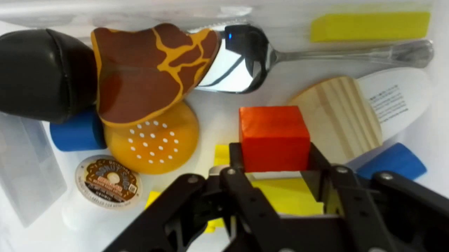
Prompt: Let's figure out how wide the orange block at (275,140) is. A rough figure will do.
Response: ~4 cm

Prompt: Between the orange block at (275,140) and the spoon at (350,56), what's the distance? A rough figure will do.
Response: ~9 cm

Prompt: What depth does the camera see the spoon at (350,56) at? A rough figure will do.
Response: ~19 cm

